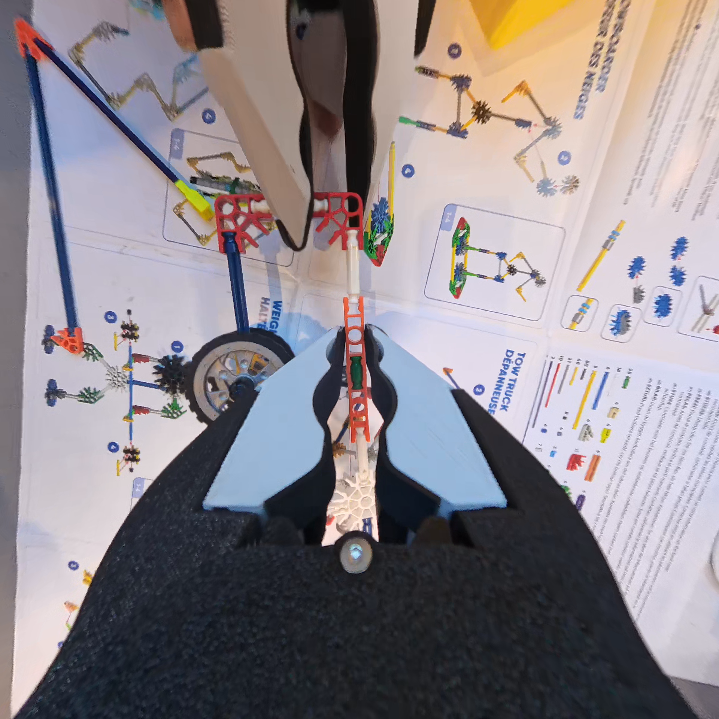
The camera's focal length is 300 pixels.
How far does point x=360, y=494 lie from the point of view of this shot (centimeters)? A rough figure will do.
17
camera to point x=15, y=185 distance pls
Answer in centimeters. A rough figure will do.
16
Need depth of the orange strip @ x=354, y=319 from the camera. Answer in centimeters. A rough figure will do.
15
